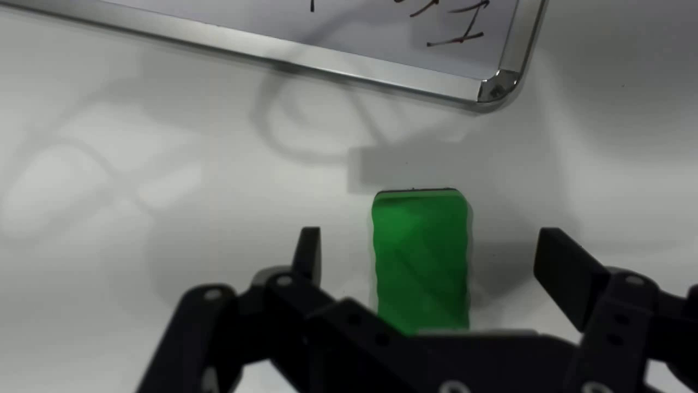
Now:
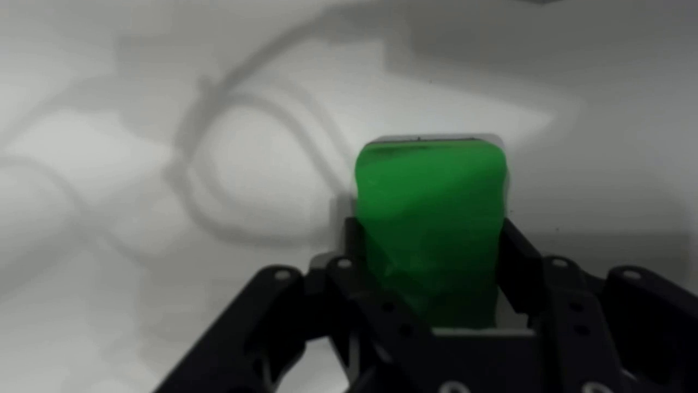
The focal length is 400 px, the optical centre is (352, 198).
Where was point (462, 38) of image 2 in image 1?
[424, 137]
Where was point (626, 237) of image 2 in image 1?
hidden
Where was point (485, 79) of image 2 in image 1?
[440, 162]
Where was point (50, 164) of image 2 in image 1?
[148, 219]
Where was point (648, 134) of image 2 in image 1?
[545, 195]
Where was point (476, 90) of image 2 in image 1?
[435, 169]
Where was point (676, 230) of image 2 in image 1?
hidden
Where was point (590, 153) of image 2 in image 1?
[510, 207]
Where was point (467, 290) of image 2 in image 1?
[432, 299]
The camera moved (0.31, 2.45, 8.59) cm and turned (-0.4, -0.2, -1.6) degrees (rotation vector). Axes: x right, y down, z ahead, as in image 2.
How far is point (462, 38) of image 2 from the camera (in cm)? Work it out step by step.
Match in image 1: (424, 137)
Lens distortion: small
Corrected for the turn = (424, 137) rotated by (0.4, 0.2, 1.6) degrees = (427, 136)
Disparity in y = 136 - 38 = 98 px
Pixels from centre = 136 - 198 = -62 px
Depth = (focal length * move down - pixels from centre * move ahead) / disparity = (400 * 2.45 - (-62) * 8.59) / 98 = (980 - (-532.58)) / 98 = 1512.58 / 98 = 15.4 cm
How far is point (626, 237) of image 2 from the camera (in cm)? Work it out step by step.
Match in image 1: hidden, so can't triangulate
Estimated depth ≈ 16.5 cm
